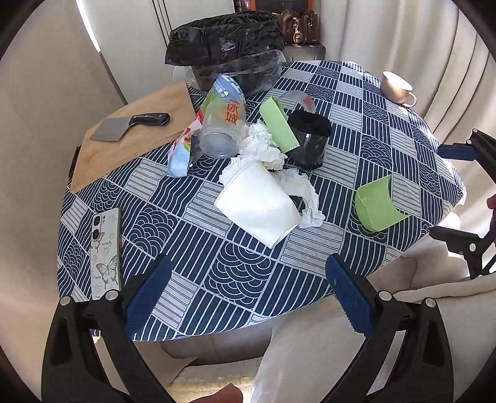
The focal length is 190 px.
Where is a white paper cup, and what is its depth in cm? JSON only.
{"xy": [252, 199], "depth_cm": 21.5}
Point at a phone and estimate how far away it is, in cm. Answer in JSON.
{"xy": [105, 224], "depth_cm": 26.3}
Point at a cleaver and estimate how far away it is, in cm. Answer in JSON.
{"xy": [111, 129], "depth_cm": 37.0}
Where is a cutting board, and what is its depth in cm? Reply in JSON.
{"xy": [99, 157], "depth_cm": 33.6}
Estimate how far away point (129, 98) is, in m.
1.157
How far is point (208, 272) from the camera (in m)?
0.233
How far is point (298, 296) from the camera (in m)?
0.210
